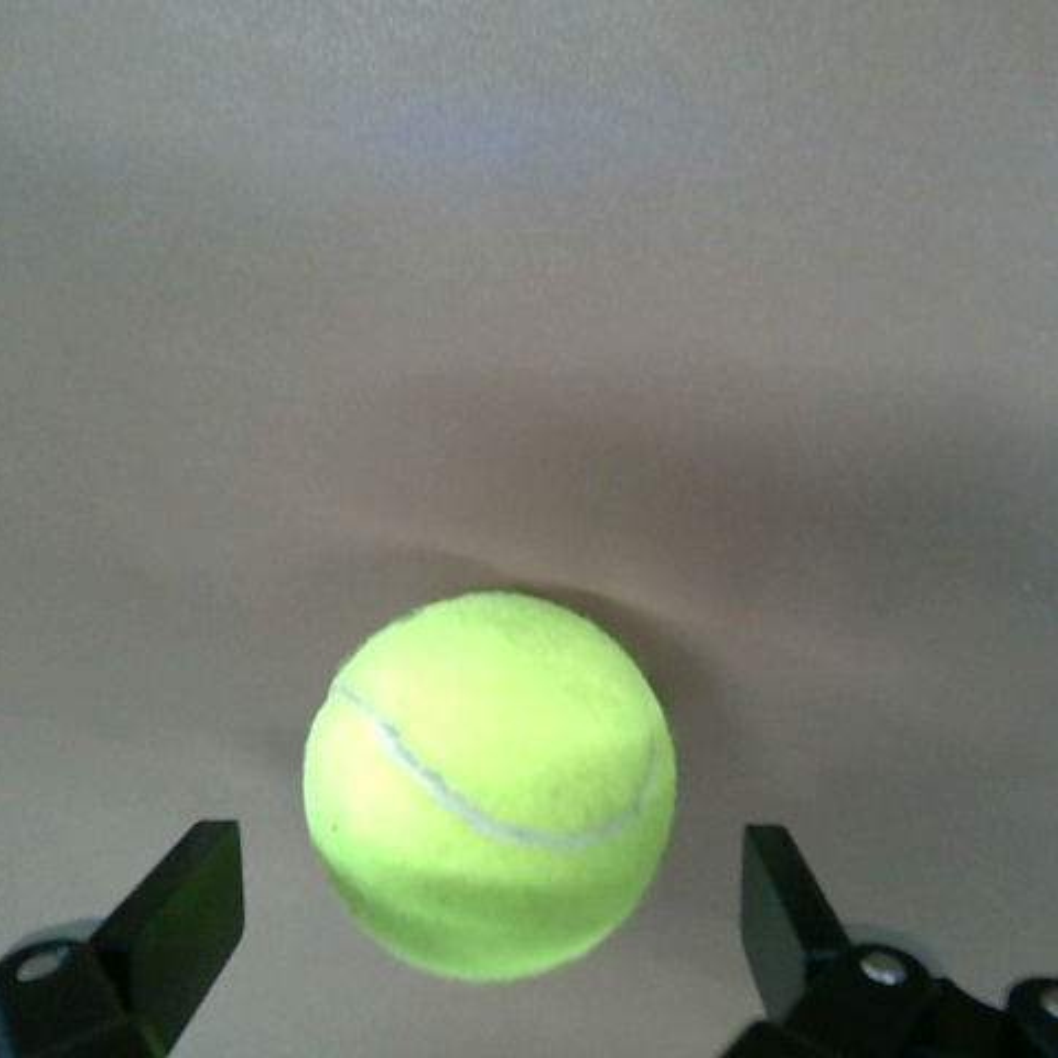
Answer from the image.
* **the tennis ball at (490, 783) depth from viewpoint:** 13.4cm
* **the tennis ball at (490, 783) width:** 6.4cm
